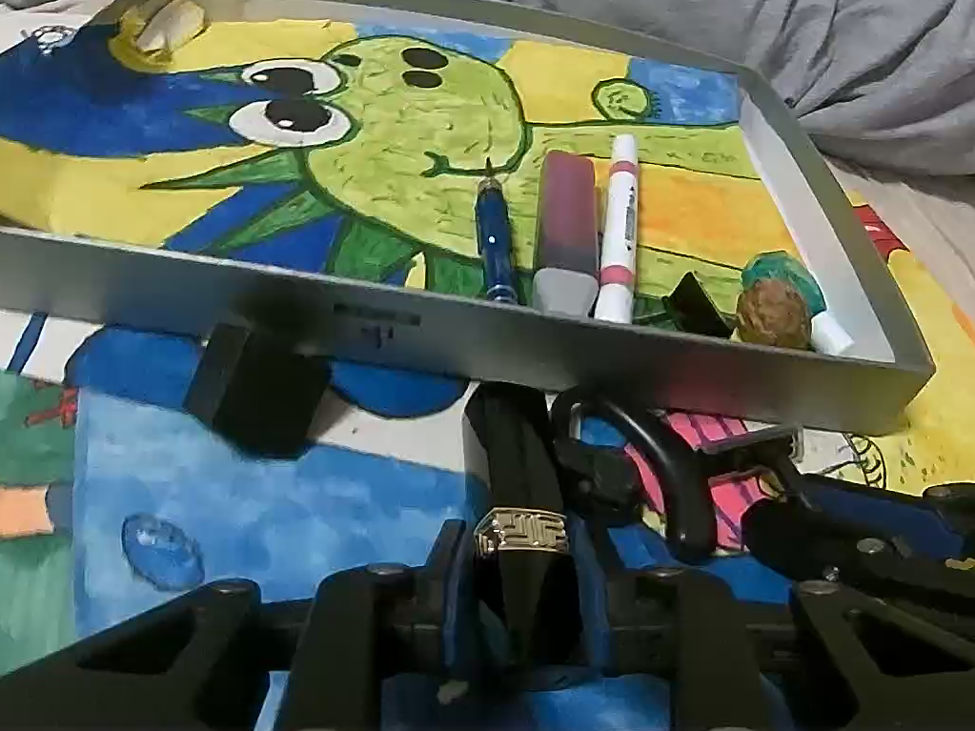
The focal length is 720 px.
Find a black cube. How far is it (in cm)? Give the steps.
Pixel: (256, 386)
Edge pixels: (236, 449), (278, 335)
Apparent span = sqrt((278 - 236)**2 + (449 - 335)**2) = 121 px
Real span ~ 3.2 cm
Distance from the camera = focal length * real span / apparent span = 720 * 3.2 / 121 = 19.0 cm
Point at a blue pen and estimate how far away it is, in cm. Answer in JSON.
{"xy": [495, 238], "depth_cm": 24.5}
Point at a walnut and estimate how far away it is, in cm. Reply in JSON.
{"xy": [776, 316], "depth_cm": 23.5}
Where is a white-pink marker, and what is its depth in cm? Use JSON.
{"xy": [619, 229], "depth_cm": 26.1}
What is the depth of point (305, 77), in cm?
32.1
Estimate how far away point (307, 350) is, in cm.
20.0
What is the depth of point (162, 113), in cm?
27.6
